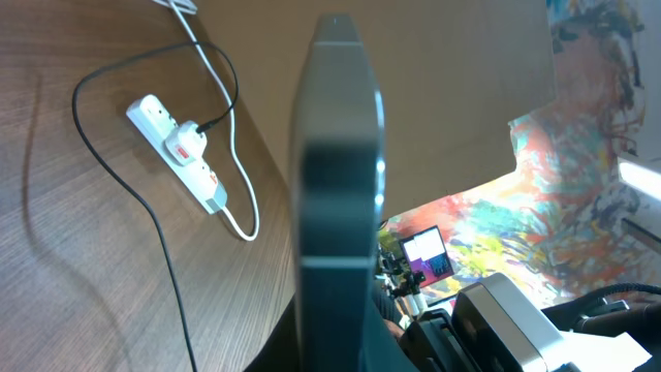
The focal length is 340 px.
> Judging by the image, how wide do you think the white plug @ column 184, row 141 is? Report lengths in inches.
I'd estimate 2.0 in.
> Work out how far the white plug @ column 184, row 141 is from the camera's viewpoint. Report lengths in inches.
That's 18.6 in.
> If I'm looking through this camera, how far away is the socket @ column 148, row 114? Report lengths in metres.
Looks like 0.458 m.
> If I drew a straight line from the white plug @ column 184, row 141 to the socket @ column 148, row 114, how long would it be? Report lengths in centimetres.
5.8 cm or so.
